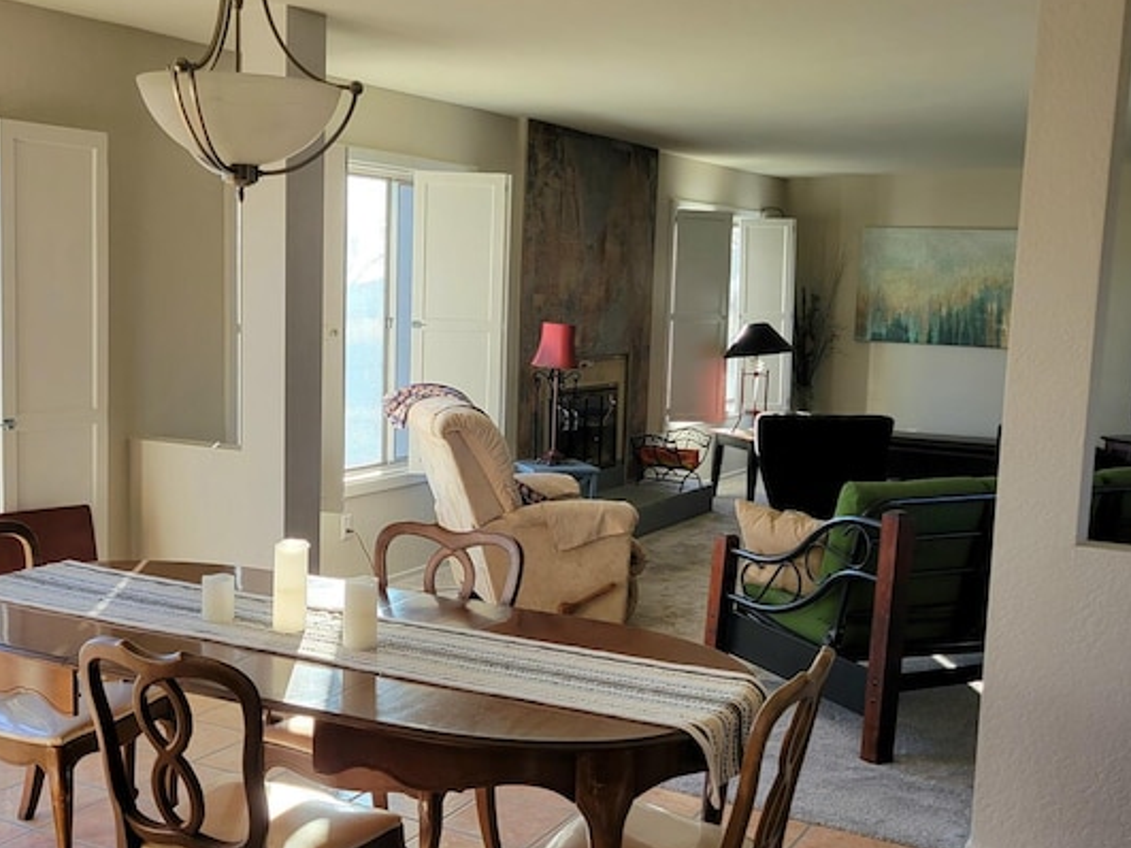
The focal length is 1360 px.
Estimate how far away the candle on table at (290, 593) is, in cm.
300.0
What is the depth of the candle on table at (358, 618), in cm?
285.9
